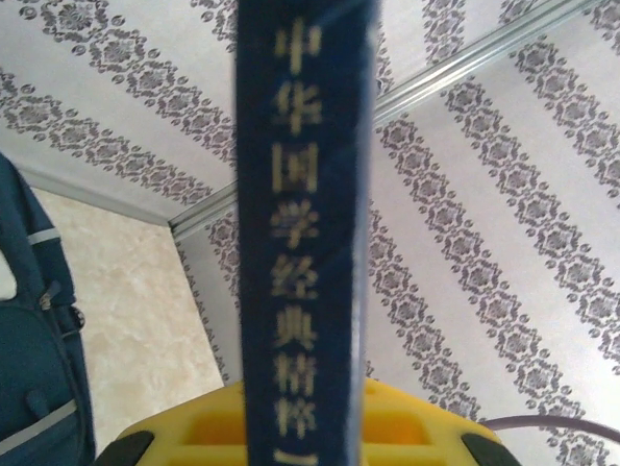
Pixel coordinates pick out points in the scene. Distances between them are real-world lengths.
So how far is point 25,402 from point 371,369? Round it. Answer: Straight line: 0.53 m.
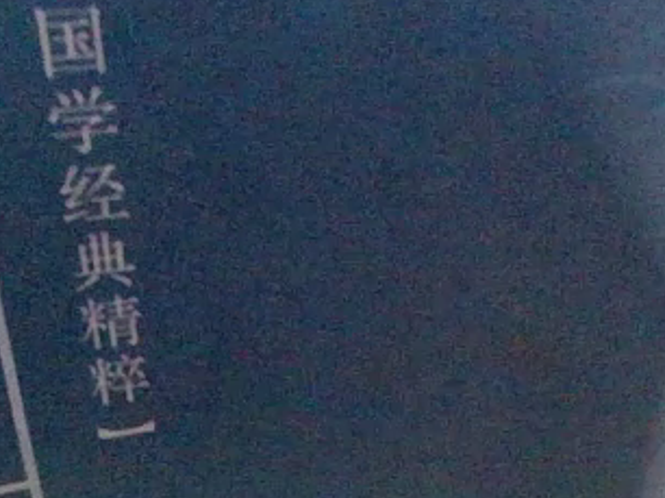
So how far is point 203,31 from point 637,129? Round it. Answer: Straight line: 0.03 m.
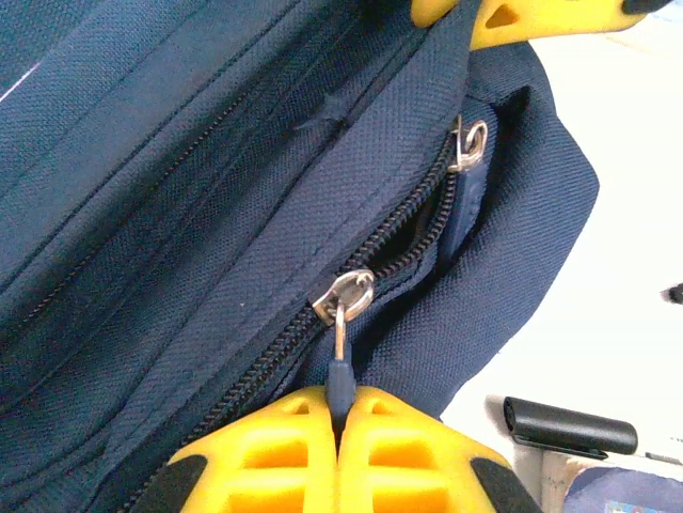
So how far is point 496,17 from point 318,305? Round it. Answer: Straight line: 0.07 m.
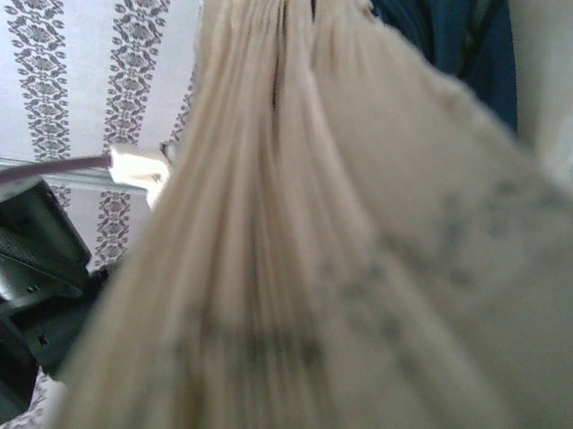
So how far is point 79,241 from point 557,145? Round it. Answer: Straight line: 0.30 m.
